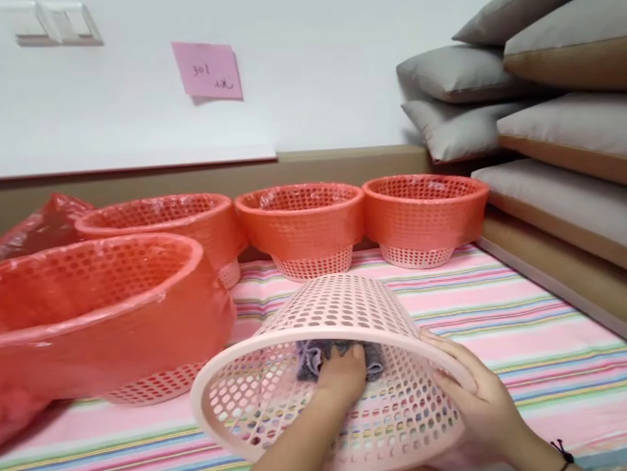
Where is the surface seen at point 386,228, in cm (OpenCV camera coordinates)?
(18.1, -2.0, 73.7)

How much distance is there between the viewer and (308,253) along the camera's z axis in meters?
0.713

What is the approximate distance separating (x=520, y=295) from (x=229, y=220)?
2.263 feet

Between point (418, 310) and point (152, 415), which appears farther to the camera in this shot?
point (418, 310)

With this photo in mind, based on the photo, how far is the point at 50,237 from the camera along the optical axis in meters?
0.776

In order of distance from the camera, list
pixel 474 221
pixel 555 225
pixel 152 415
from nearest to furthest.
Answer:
1. pixel 152 415
2. pixel 555 225
3. pixel 474 221

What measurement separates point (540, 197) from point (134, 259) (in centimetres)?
79.8

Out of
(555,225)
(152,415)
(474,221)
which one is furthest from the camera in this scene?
(474,221)

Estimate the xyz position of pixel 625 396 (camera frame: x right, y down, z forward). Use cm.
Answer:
(46.5, 31.6, 36.3)

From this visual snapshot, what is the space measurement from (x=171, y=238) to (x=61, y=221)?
0.410 meters

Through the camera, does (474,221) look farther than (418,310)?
Yes

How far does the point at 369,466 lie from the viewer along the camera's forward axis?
12.76 inches

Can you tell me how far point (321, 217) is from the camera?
63.6 centimetres

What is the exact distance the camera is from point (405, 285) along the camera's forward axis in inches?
28.27

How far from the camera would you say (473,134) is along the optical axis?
73.8cm

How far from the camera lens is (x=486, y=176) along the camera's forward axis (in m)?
0.744

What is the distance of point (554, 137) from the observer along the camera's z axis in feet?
1.733

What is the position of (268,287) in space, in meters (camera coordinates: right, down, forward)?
(-0.116, 0.183, 0.804)

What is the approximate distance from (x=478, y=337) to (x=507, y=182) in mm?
473

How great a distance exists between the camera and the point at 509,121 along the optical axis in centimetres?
61.8

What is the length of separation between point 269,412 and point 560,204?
69.1 centimetres

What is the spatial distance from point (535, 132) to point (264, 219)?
0.566m
